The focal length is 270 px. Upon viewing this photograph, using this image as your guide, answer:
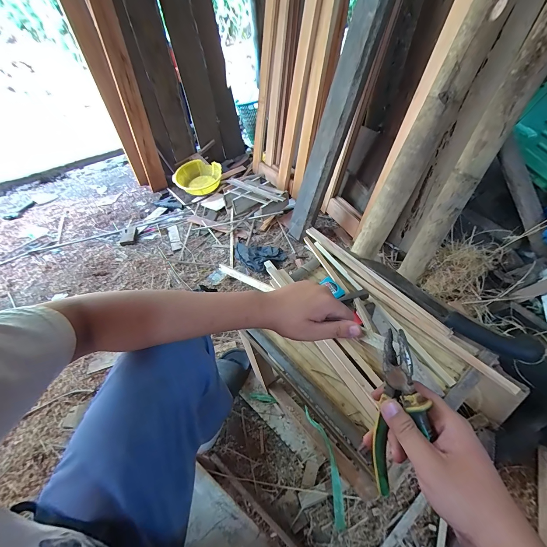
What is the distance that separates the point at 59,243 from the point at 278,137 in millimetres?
1317

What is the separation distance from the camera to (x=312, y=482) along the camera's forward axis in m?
0.673

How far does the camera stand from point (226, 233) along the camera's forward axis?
141.6 cm

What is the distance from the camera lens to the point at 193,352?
1.344ft

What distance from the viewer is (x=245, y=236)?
4.582ft

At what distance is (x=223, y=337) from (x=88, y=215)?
3.937 feet

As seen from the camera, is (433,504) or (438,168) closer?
(433,504)

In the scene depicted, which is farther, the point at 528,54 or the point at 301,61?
the point at 301,61

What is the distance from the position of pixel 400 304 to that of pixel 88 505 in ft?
1.920

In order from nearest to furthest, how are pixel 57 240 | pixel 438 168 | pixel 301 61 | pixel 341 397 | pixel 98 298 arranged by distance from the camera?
pixel 98 298, pixel 341 397, pixel 438 168, pixel 301 61, pixel 57 240

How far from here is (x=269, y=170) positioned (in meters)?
1.728

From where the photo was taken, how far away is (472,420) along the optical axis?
70.6 centimetres

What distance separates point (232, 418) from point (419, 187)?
108.8 cm

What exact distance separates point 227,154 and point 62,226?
1.294 metres

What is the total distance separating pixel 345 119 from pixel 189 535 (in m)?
1.279

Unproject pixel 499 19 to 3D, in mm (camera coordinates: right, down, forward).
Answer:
(495, -554, 592)

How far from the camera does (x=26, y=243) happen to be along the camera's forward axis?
1.382m

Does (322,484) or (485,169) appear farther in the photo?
(485,169)

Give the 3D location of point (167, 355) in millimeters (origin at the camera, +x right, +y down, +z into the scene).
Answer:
(-154, 120, 394)

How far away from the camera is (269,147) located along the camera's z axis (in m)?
1.730

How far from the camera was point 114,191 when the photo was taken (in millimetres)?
1863

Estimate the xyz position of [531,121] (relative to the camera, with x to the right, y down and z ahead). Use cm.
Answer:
(98.1, -57.6, 103.0)

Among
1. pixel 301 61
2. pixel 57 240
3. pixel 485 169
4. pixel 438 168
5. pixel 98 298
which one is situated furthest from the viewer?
pixel 57 240
